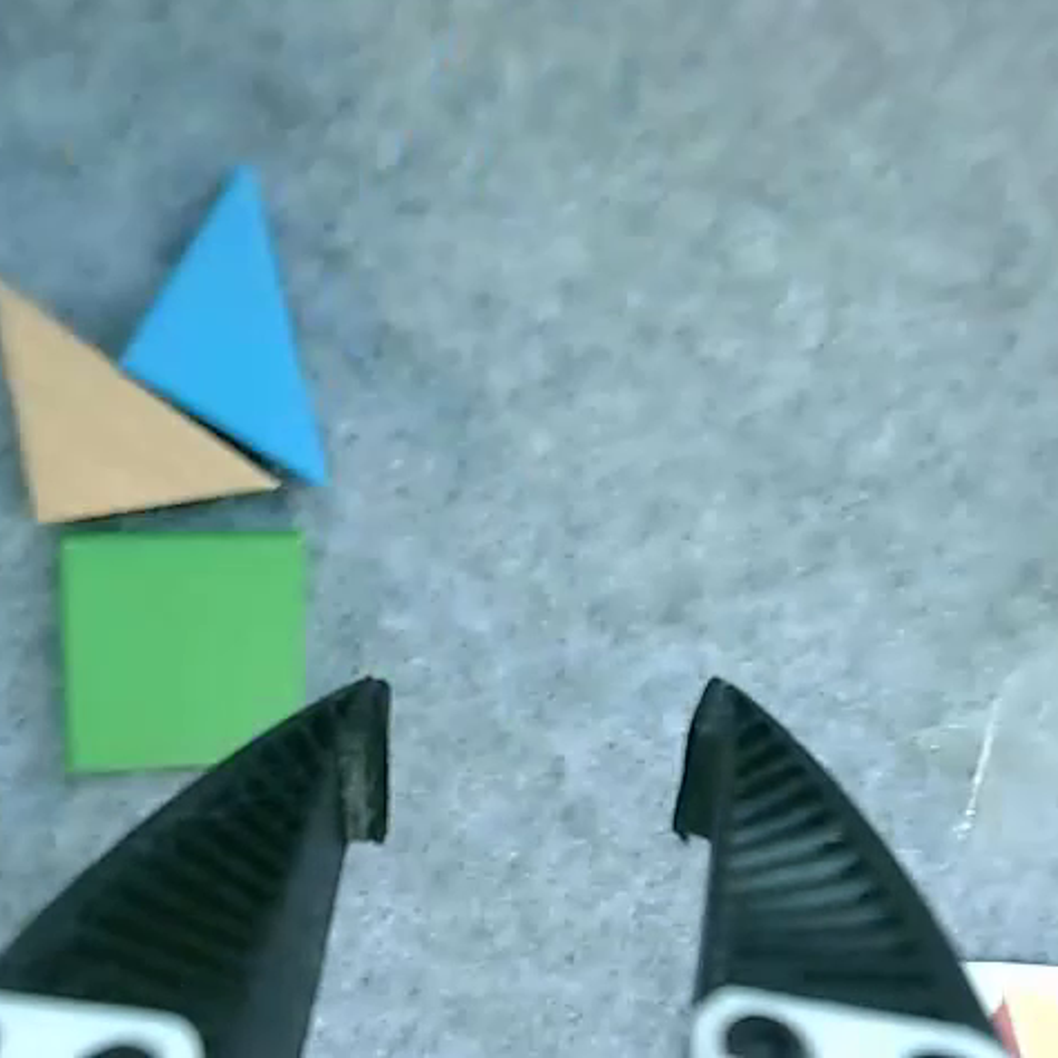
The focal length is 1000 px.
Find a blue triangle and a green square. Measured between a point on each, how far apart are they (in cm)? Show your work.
Blue triangle: pixel (226, 333), depth ≈ 14.4 cm
Green square: pixel (184, 646), depth ≈ 15.0 cm
Offset in the image plane ≈ 4.6 cm
Depth offset = 15.0 − 14.4 = 0.6 cm
Distance = √(offset in the image plane² + depth offset²) = √(4.6² + 0.6²) = 4.6 cm
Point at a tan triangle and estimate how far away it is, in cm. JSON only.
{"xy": [94, 436], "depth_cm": 14.3}
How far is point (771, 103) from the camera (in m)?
0.17
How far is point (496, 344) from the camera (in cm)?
16.2
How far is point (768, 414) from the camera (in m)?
0.17
